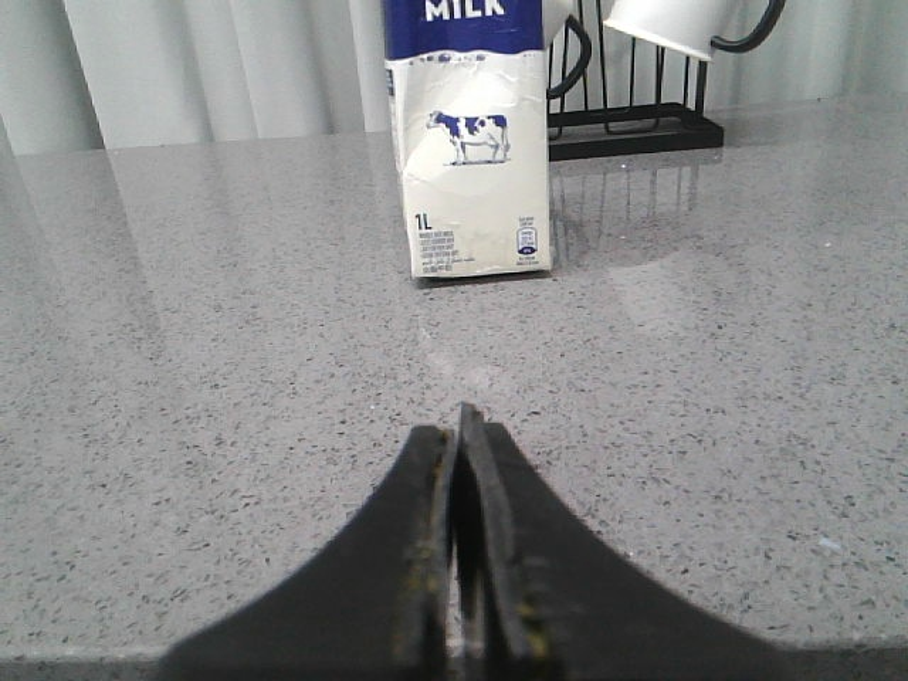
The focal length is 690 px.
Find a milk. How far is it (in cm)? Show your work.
Pixel: (468, 158)
Opposite edges: (393, 140), (546, 140)
Size in pixels = 546 − 393 = 153 px
True size ≈ 7.4 cm
Distance from the camera = focal length × true size / size in pixels = 690 × 7.4 / 153 = 33.4 cm
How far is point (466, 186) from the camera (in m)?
0.343
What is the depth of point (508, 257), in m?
0.361
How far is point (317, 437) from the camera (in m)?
0.258
